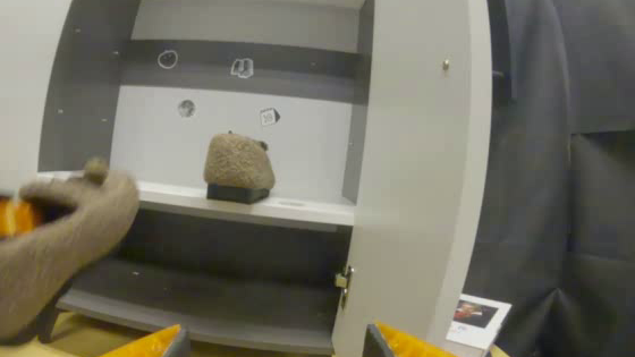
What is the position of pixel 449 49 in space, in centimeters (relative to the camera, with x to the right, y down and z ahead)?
(8.9, -9.6, 21.5)

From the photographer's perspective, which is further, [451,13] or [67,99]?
[67,99]

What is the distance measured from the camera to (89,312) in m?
0.375

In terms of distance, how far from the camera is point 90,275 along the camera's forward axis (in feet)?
1.588

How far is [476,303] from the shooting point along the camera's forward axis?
0.716 metres

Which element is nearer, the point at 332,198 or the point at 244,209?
the point at 244,209

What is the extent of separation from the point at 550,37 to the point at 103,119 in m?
1.476

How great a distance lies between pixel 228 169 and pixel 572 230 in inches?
46.88

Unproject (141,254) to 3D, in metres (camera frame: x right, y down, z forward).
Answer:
(-0.347, 0.172, 0.647)

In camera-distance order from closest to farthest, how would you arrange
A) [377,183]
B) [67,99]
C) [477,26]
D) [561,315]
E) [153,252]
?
[477,26]
[377,183]
[67,99]
[153,252]
[561,315]

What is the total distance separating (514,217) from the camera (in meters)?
1.057

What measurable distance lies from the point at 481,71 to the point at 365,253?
0.233 m

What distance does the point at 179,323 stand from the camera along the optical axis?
40.6 cm

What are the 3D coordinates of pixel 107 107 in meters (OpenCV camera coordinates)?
(-0.418, -0.168, 0.631)

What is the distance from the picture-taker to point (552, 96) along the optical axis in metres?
1.064

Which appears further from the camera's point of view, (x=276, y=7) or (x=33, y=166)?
(x=276, y=7)

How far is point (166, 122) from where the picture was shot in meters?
0.695

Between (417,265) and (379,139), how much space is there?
180mm

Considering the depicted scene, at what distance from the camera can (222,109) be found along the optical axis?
70.1cm

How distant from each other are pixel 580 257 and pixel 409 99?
1.128m

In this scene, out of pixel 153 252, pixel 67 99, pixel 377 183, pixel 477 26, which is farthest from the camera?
pixel 153 252

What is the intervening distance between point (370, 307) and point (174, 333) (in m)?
0.216

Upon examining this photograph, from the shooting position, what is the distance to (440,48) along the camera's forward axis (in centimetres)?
23.0
